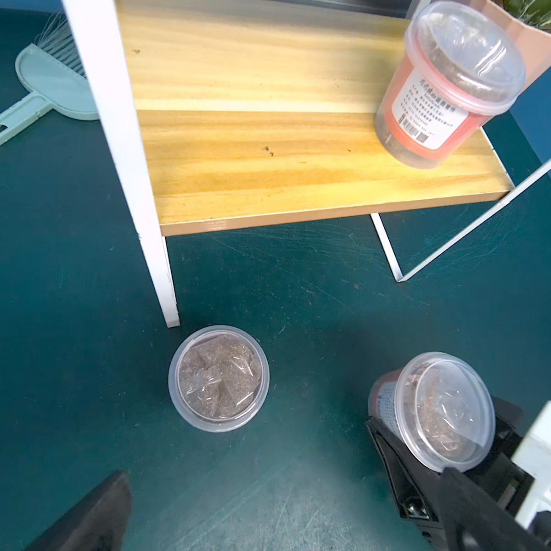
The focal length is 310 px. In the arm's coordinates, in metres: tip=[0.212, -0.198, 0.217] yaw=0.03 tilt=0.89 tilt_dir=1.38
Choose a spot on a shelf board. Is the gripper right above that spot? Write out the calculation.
Shelf board: pixel (239, 169)
Going straight down, the gripper lands at: (226, 446)
Gap right in the image ≈ -0.015 m (measured in the arm's xy plane; from this camera angle, the point appears right of the landing spot)
Gap up in the image ≈ 0.153 m
Image right, in the arm's axes = (cos(yaw), sin(yaw)) = (cos(0.03), sin(0.03)) = (1.000, 0.030)
Image up, in the arm's axes = (-sin(yaw), cos(yaw)) = (-0.030, 1.000)
Move = gap right × image right + gap up × image up = -0.015 × (1.000, 0.030) + 0.153 × (-0.030, 1.000) = (-0.020, 0.153) m
New position = tip + move = (0.212, -0.198) + (-0.020, 0.153) = (0.192, -0.045) m
Distance to move = √((-0.020)² + 0.153²) = 0.154 m
Lined up (within 0.02 m)? 0.154 ≥ 0.02, so no
